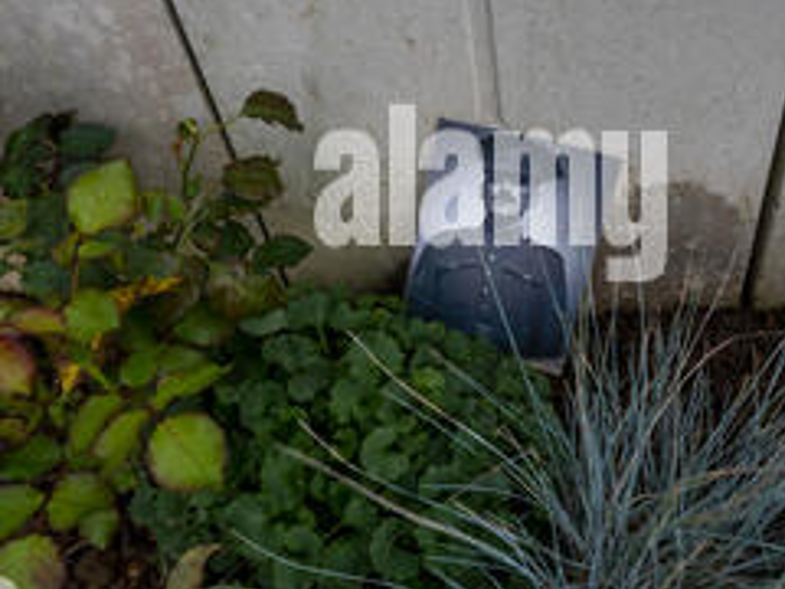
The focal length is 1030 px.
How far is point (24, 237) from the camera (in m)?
0.678
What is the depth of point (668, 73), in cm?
74.7
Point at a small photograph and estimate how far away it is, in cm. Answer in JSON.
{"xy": [508, 237], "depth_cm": 78.8}
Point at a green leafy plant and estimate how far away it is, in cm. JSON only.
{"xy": [351, 430], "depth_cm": 66.0}
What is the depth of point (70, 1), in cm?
76.1
